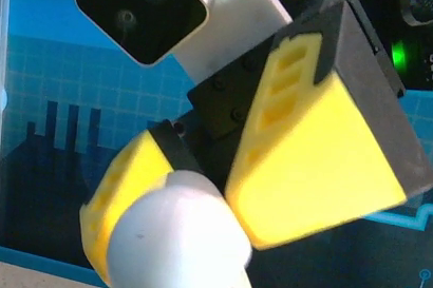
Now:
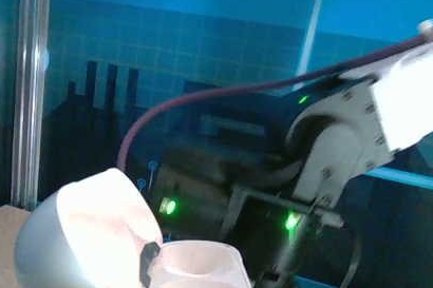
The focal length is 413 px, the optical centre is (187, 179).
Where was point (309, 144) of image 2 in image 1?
moved
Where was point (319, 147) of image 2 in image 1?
hidden
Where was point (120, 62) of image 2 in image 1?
[82, 103]
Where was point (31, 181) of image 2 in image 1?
out of view
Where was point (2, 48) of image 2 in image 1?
out of view
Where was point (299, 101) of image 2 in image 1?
moved
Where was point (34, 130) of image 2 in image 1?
out of view
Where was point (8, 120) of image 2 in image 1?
out of view
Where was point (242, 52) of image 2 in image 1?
hidden
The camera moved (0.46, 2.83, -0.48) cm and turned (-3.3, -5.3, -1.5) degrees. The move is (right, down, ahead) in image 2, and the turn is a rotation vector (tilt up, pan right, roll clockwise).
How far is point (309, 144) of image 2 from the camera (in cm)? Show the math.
Same point in image 1: it moved, so can't triangulate
Estimated depth ≈ 25.0 cm
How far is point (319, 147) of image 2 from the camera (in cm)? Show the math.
Same point in image 1: hidden, so can't triangulate
Estimated depth ≈ 24.7 cm
